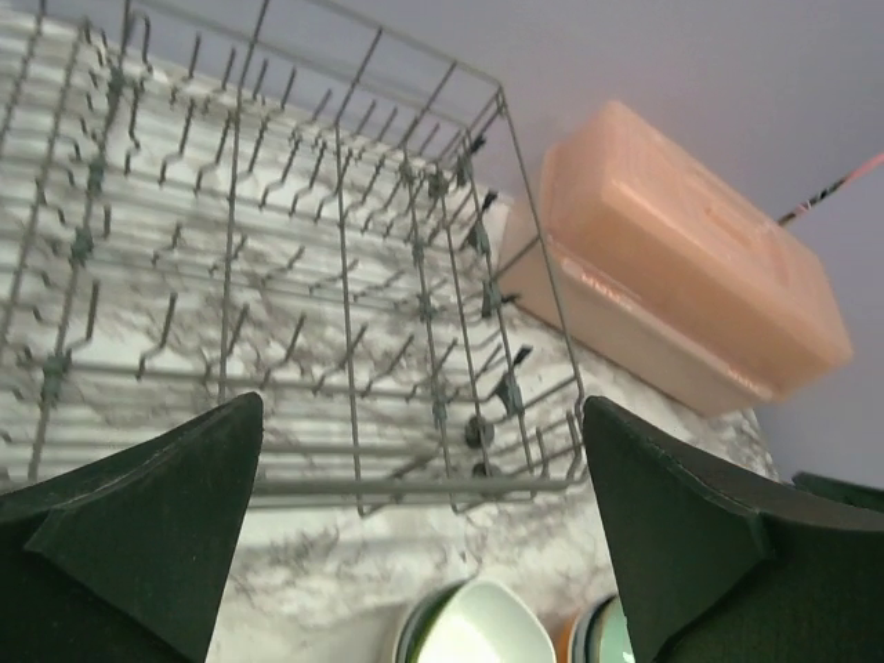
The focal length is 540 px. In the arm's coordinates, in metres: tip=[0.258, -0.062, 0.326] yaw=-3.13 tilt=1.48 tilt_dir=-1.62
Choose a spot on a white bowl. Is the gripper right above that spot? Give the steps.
White bowl: pixel (486, 627)
Spot straight below the gripper: (202, 582)
Error right in the image ~ 0.191 m
Error up in the image ~ -0.026 m
Image right, in the arm's axes = (cos(yaw), sin(yaw)) = (cos(-3.13), sin(-3.13)) = (-1.000, -0.012)
Image up, in the arm's axes = (-sin(yaw), cos(yaw)) = (0.012, -1.000)
Move = error right * image right + error up * image up = 0.191 * (-1.000, -0.012) + (-0.026) * (0.012, -1.000) = (-0.191, 0.024) m
Goal = tip + move = (0.258, -0.062) + (-0.191, 0.024) = (0.067, -0.038) m
Length of the move = sqrt((-0.191)**2 + 0.024**2) = 0.193 m
Lined up (within 0.02 m)? 0.193 >= 0.02, so no
